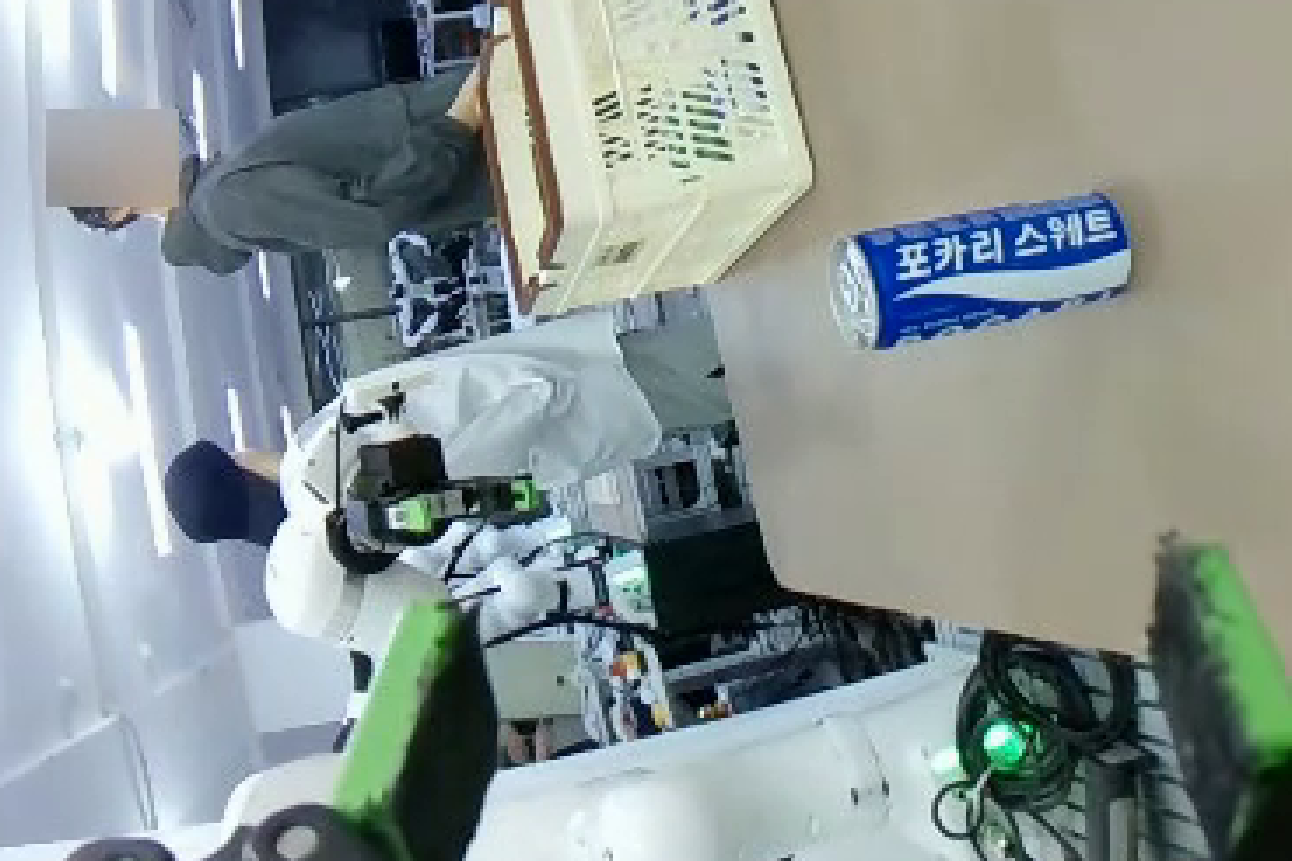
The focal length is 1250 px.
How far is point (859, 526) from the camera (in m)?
0.98
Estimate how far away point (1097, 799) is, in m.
0.88
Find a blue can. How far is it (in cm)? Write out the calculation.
Location: (912, 281)
Opposite edges: (835, 299), (1129, 235)
Span in the image = sqrt((1129 - 835)^2 + (299 - 235)^2) = 301 px
Actual span ≈ 13.8 cm
Depth = focal length * actual span / span in the image = 1250 * 13.8 / 301 = 57.3 cm
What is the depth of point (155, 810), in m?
3.58
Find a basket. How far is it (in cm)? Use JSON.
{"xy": [646, 138], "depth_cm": 91.8}
